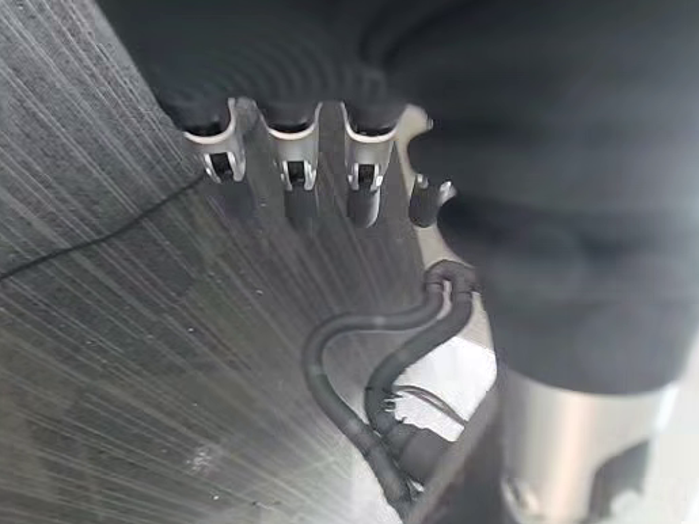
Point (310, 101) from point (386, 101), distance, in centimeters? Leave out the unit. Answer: 1.6
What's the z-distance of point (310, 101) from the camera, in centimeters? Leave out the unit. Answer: 8.6
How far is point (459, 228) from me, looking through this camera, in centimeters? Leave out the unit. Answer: 6.9
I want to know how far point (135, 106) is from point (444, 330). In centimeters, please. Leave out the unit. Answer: 59.6
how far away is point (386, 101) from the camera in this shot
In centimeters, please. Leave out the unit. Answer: 8.0
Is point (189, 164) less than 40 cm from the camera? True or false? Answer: False
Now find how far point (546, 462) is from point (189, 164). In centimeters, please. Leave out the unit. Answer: 74.7
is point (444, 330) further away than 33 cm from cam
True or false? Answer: True
